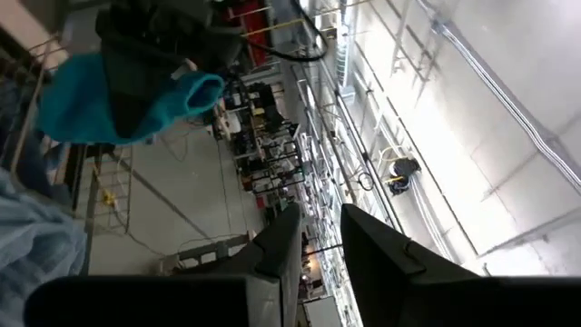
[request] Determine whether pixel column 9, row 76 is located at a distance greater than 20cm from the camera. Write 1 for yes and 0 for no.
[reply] 1
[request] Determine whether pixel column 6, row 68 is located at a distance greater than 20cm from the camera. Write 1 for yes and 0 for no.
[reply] 1
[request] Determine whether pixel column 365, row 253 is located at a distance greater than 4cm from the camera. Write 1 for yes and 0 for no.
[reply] 1
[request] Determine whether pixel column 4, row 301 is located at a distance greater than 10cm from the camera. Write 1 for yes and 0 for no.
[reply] 1
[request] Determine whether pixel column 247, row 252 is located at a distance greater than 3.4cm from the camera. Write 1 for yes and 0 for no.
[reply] 1
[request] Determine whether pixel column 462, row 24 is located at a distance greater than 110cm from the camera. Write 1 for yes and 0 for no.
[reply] 1
